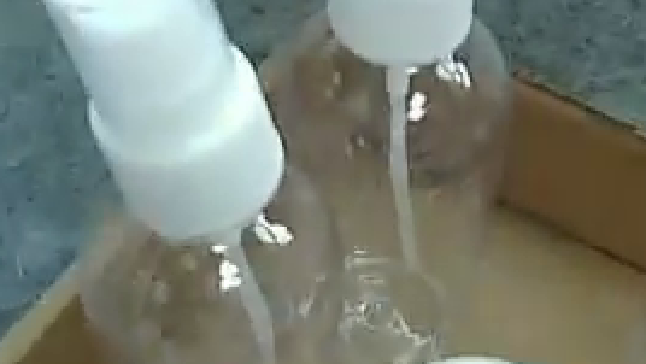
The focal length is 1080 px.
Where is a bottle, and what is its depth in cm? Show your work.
Pixel: (206, 290)
Endpoints: (100, 234), (322, 201)
Size in pixels = sqrt((322 - 100)**2 + (234 - 201)**2) = 224 px
Actual size ~ 3.4 cm
Distance from the camera = focal length * actual size / size in pixels = 1080 * 3.4 / 224 = 16.4 cm
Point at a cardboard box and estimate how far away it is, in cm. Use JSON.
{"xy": [603, 201], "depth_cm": 25.7}
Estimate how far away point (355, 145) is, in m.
0.18
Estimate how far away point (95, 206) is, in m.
0.28
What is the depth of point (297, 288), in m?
0.16
